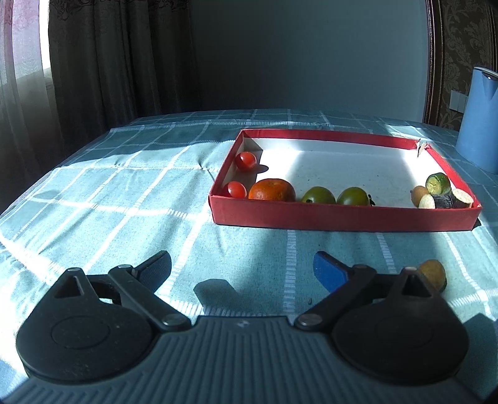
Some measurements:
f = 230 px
Input: What distance separates the small tan fruit located at (420,193) from the green cucumber chunk located at (438,183)?
Output: 4.7 centimetres
Input: Camera distance of the small tan fruit located at (420,193)?
Output: 21.4 centimetres
Input: Please, the length of the orange tangerine located at (272,190)?
Output: 4.2 centimetres
Input: how far the orange tangerine located at (272,190) from the shallow red box located at (342,214)
Output: 6.8 centimetres
